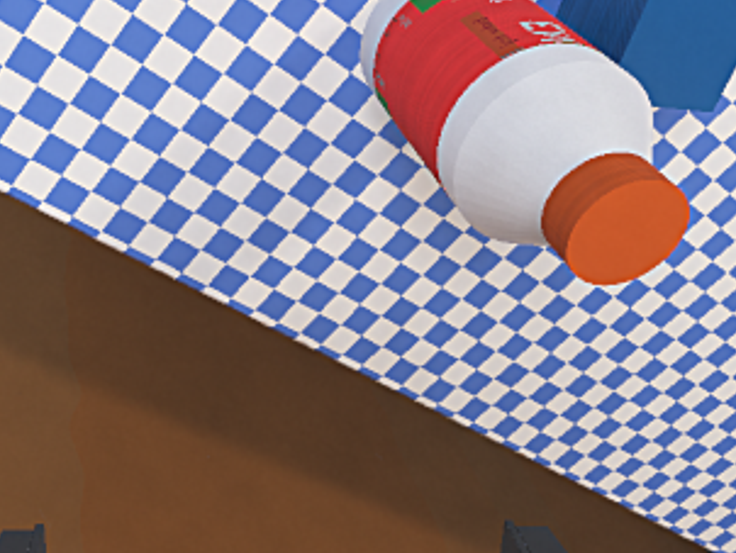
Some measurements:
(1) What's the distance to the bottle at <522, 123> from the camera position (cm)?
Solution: Approx. 23.0 centimetres
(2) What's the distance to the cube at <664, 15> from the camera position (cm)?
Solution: Approx. 28.5 centimetres
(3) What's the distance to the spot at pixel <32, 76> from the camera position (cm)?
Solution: Approx. 27.2 centimetres
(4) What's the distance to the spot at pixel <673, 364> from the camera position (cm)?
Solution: Approx. 45.8 centimetres
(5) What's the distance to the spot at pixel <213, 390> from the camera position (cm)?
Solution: Approx. 58.7 centimetres
